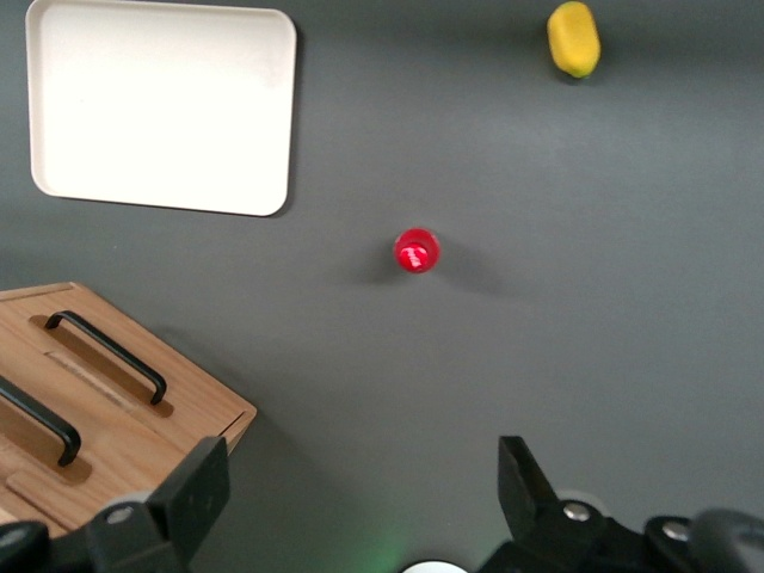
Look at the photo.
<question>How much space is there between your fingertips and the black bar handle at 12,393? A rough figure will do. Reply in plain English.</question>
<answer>Distance from the fingertips to the black bar handle at 12,393: 42 centimeters.</answer>
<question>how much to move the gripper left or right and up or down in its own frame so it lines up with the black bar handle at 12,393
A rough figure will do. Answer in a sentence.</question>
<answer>It's 33 centimeters left and 8 centimeters down in the gripper's frame.</answer>
